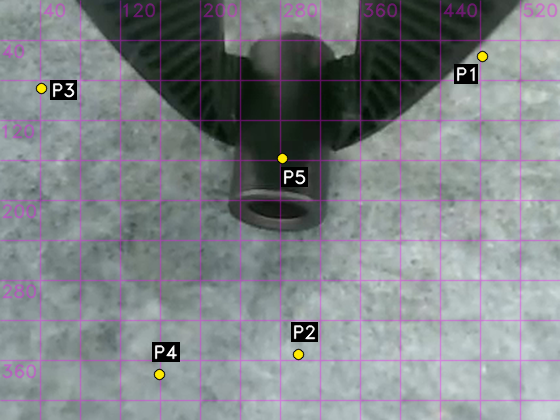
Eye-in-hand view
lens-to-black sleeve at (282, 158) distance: 0.108m
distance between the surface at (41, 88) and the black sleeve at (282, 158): 0.064m
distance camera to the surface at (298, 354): 0.121m
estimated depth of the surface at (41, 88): 0.133m
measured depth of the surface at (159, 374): 0.120m
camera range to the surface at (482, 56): 0.137m
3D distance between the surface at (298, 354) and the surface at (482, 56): 0.078m
